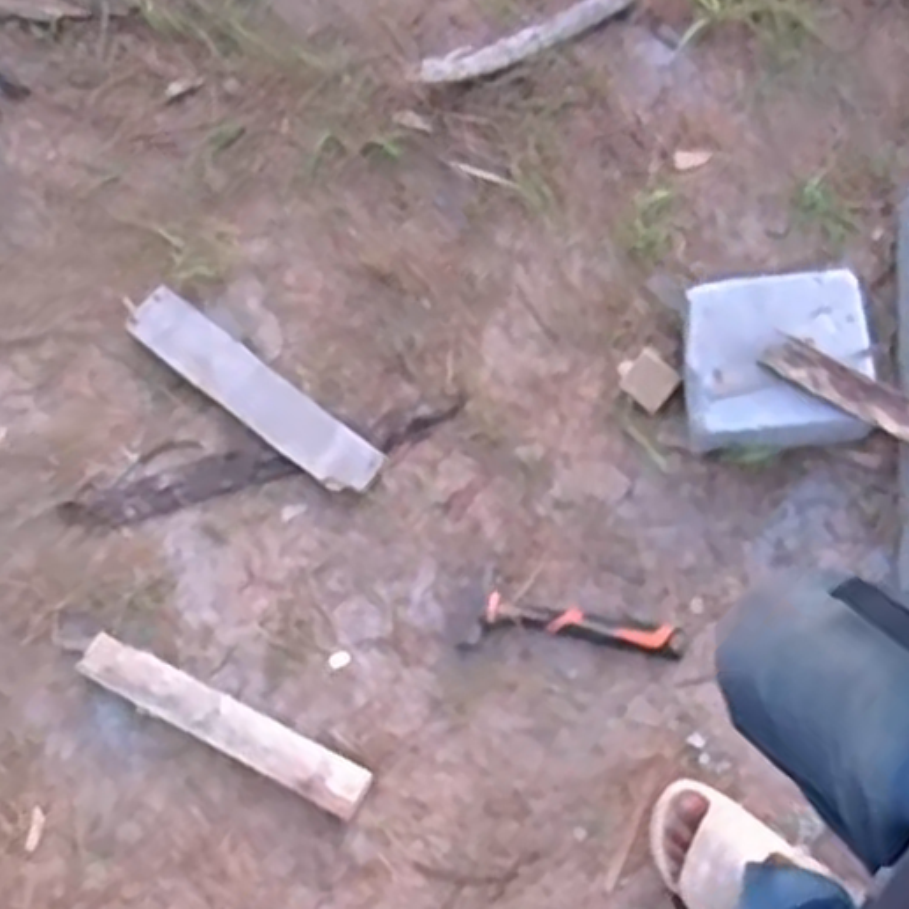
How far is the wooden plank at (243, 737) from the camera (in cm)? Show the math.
Edge pixels: (83, 648), (362, 799)
True size ≈ 37.7 cm
Size in pixels = sqrt((362 - 83)^2 + (799 - 648)^2) = 317 px
Focal length ≈ 1190 px
Depth = focal length * true size / size in pixels = 1190 * 37.7 / 317 = 141.5 cm
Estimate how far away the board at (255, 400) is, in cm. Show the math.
Edge pixels: (139, 305), (370, 483)
True size ≈ 38.7 cm
Size in pixels = sqrt((370 - 139)^2 + (483 - 305)^2) = 292 px
Depth = focal length * true size / size in pixels = 1190 * 38.7 / 292 = 157.7 cm
